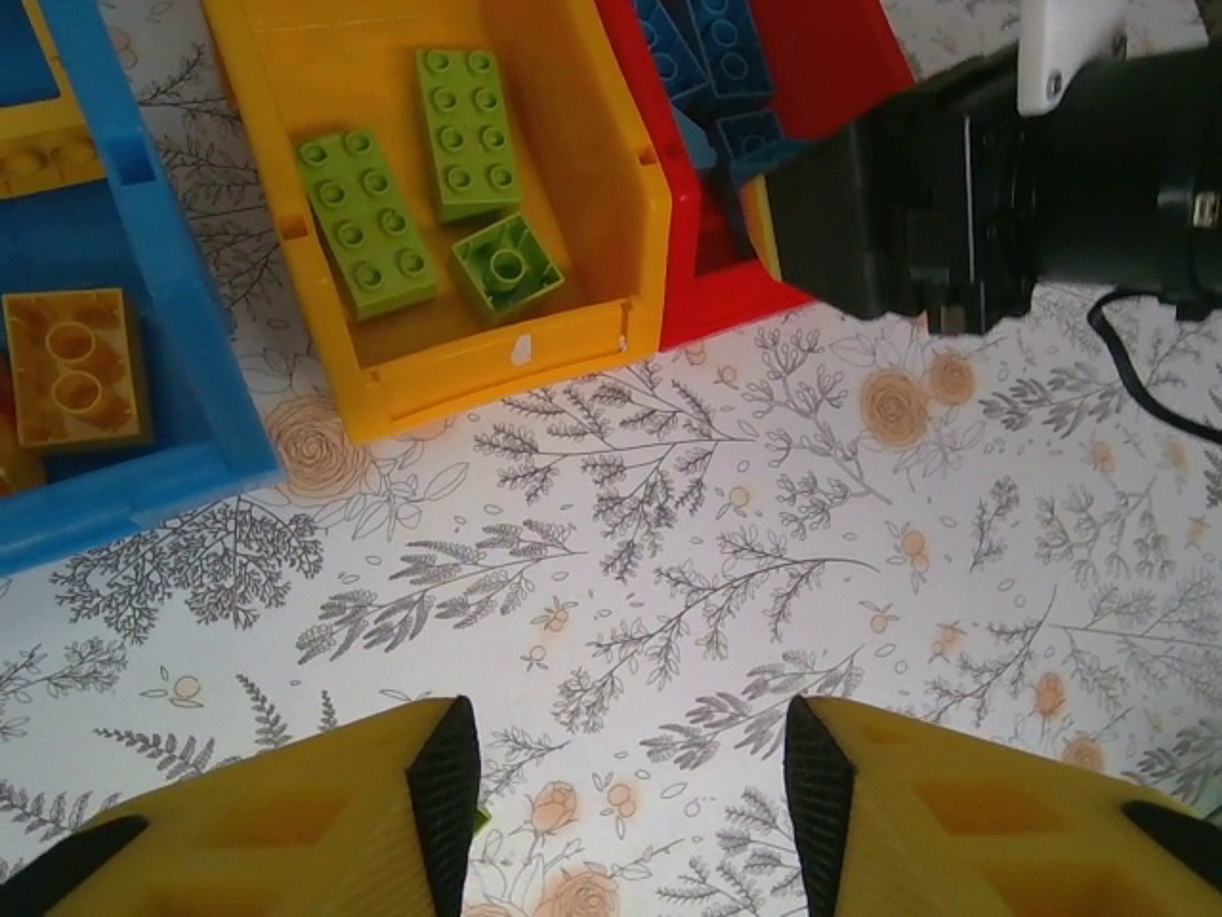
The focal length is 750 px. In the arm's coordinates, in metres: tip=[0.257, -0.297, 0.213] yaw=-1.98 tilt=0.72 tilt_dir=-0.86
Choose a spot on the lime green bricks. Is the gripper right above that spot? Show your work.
Lime green bricks: pixel (470, 130)
Where the gripper would land: (441, 648)
Offset right in the picture ≈ 0.003 m
Offset up in the picture ≈ 0.195 m
Picture right, in the arm's axes = (cos(yaw), sin(yaw)) = (cos(-1.98), sin(-1.98)) = (-0.398, -0.917)
Picture up, in the arm's axes = (-sin(yaw), cos(yaw)) = (0.917, -0.398)
Move = offset right · picture right + offset up · picture up = 0.003 · (-0.398, -0.917) + 0.195 · (0.917, -0.398) = (0.178, -0.080) m
Target = tip + move = (0.257, -0.297) + (0.178, -0.080) = (0.435, -0.377) m
Length of the move = √(0.178² + (-0.080)²) = 0.195 m
Lined up (within 0.02 m)? 0.195 ≥ 0.02, so no
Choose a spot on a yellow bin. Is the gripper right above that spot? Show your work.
Yellow bin: pixel (497, 375)
Where the gripper would land: (441, 648)
Offset right in the picture ≈ 0.012 m
Offset up in the picture ≈ 0.095 m
Picture right, in the arm's axes = (cos(yaw), sin(yaw)) = (cos(-1.98), sin(-1.98)) = (-0.398, -0.917)
Picture up, in the arm's axes = (-sin(yaw), cos(yaw)) = (0.917, -0.398)
Move = offset right · picture right + offset up · picture up = 0.012 · (-0.398, -0.917) + 0.095 · (0.917, -0.398) = (0.082, -0.049) m
Target = tip + move = (0.257, -0.297) + (0.082, -0.049) = (0.339, -0.346) m
Length of the move = √(0.082² + (-0.049)²) = 0.096 m
Lined up (within 0.02 m)? 0.096 ≥ 0.02, so no
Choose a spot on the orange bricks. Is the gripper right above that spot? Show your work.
Orange bricks: pixel (73, 369)
Where the gripper would land: (441, 648)
Offset right in the picture ≈ -0.118 m
Offset up in the picture ≈ 0.089 m
Picture right, in the arm's axes = (cos(yaw), sin(yaw)) = (cos(-1.98), sin(-1.98)) = (-0.398, -0.917)
Picture up, in the arm's axes = (-sin(yaw), cos(yaw)) = (0.917, -0.398)
Move = offset right · picture right + offset up · picture up = -0.118 · (-0.398, -0.917) + 0.089 · (0.917, -0.398) = (0.129, 0.073) m
Target = tip + move = (0.257, -0.297) + (0.129, 0.073) = (0.386, -0.224) m
Length of the move = √(0.129² + 0.073²) = 0.148 m
Lined up (within 0.02 m)? 0.148 ≥ 0.02, so no
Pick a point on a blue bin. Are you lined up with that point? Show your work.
Blue bin: pixel (172, 323)
Where the gripper would land: (441, 648)
Offset right in the picture ≈ -0.075 m
Offset up in the picture ≈ 0.079 m
Picture right, in the arm's axes = (cos(yaw), sin(yaw)) = (cos(-1.98), sin(-1.98)) = (-0.398, -0.917)
Picture up, in the arm's axes = (-sin(yaw), cos(yaw)) = (0.917, -0.398)
Move = offset right · picture right + offset up · picture up = -0.075 · (-0.398, -0.917) + 0.079 · (0.917, -0.398) = (0.102, 0.037) m
Target = tip + move = (0.257, -0.297) + (0.102, 0.037) = (0.359, -0.260) m
Length of the move = √(0.102² + 0.037²) = 0.109 m
Lined up (within 0.02 m)? 0.109 ≥ 0.02, so no
